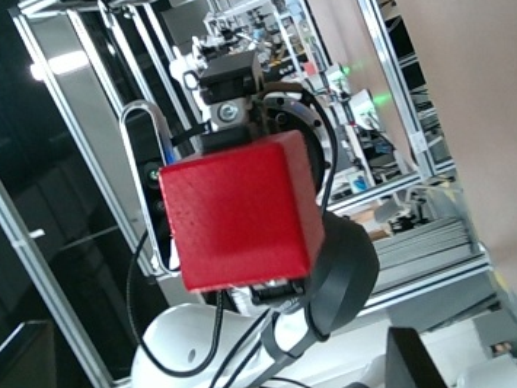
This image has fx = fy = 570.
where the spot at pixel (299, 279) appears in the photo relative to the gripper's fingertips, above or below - above
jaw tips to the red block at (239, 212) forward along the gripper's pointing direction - 3 inches
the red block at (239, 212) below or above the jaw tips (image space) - above
